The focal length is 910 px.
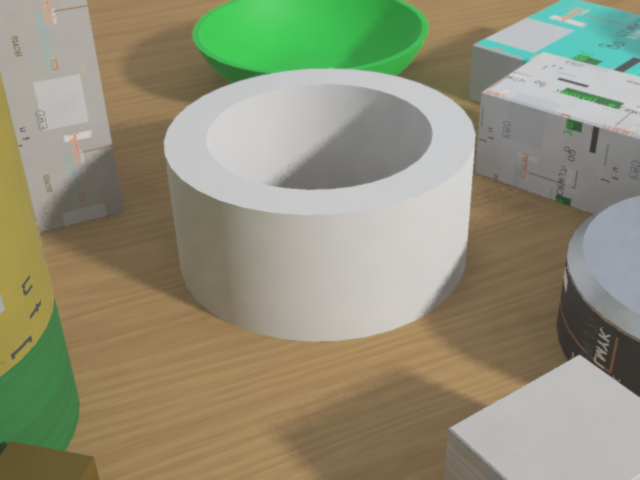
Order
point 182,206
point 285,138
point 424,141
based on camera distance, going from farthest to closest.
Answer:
point 285,138
point 424,141
point 182,206

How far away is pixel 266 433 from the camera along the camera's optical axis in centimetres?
25.8

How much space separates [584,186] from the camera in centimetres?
34.3

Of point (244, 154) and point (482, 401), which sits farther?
point (244, 154)

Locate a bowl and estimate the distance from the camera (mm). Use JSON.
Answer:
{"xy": [309, 36], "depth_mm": 480}

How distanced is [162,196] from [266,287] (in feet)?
0.34

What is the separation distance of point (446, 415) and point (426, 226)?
5.8 centimetres

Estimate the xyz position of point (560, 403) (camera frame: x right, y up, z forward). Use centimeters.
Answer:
(5.8, -4.0, 22.0)

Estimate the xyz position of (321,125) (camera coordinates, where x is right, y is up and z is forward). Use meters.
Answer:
(0.001, 0.044, 0.347)

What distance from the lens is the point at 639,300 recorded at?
24.7cm

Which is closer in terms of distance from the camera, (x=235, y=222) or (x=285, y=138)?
(x=235, y=222)

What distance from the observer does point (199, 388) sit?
0.898ft

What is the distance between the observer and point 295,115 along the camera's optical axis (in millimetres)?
343

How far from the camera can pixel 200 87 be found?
452mm

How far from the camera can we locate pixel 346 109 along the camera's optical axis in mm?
342

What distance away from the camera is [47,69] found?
1.033 feet

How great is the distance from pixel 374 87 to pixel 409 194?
76mm

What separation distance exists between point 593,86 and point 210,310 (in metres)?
0.17
